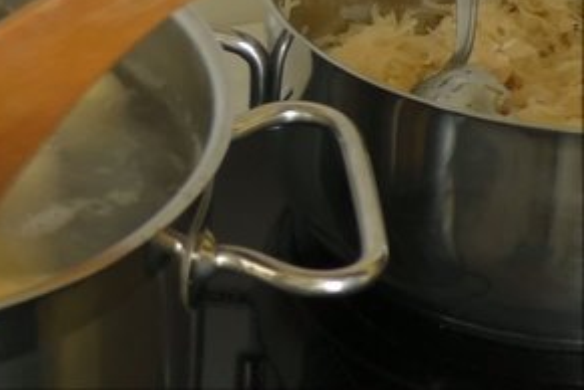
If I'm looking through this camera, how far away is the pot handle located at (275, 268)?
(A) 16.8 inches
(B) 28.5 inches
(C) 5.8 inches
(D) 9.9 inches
(B) 28.5 inches
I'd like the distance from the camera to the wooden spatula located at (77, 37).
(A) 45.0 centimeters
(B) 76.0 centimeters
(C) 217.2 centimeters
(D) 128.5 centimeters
(B) 76.0 centimeters
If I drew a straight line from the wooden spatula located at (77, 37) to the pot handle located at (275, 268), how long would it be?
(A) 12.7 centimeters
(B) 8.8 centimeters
(B) 8.8 centimeters
